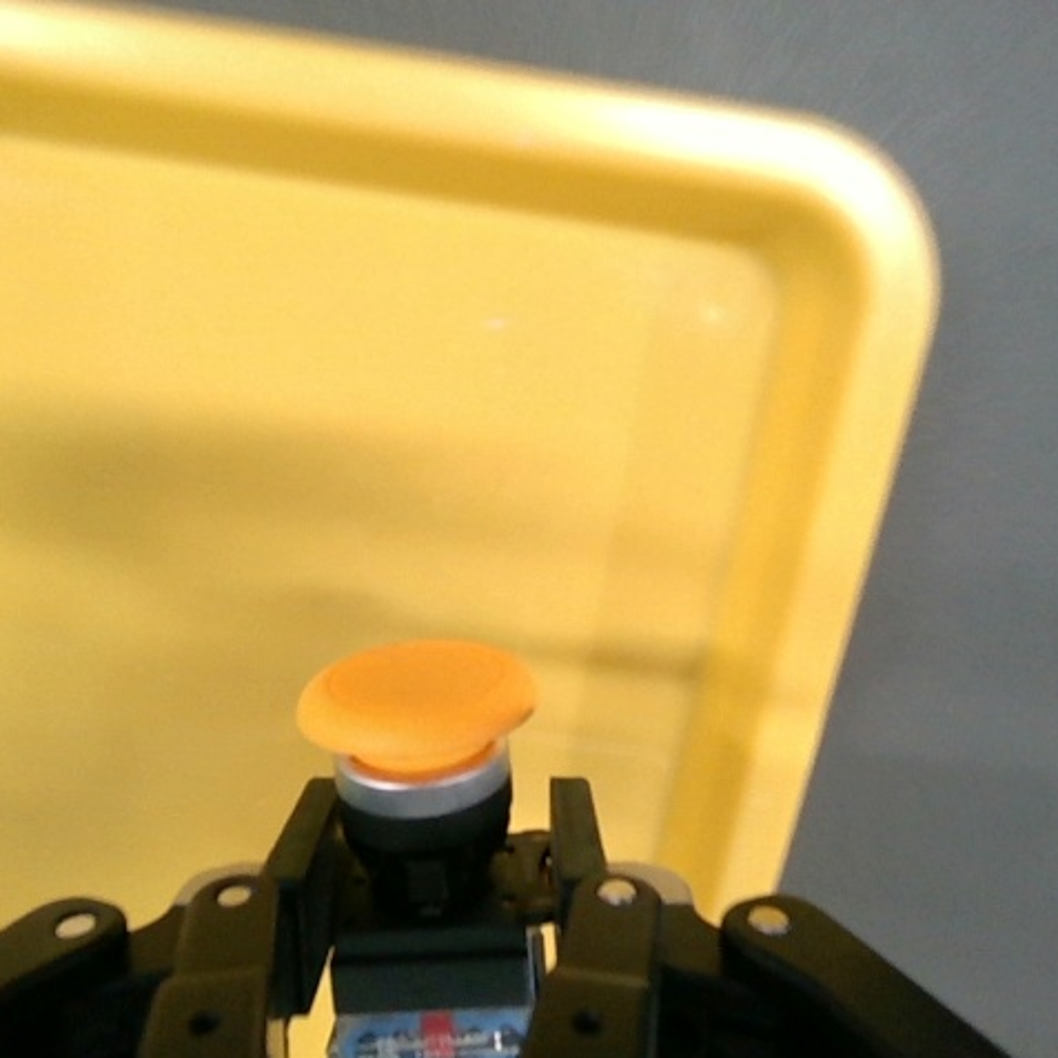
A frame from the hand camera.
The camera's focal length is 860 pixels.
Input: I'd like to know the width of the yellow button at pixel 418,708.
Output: about 3.8 centimetres
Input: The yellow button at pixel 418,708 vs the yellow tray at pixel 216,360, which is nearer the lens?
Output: the yellow button
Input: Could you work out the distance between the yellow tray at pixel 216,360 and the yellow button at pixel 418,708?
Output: about 12.0 centimetres
